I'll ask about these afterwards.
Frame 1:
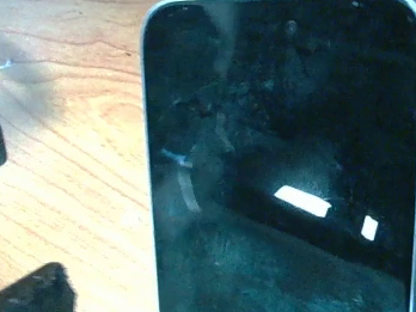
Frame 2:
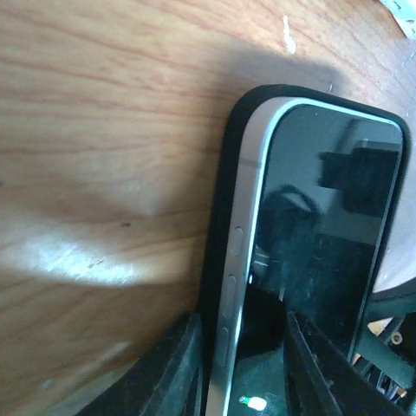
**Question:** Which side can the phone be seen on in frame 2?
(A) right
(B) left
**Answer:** A

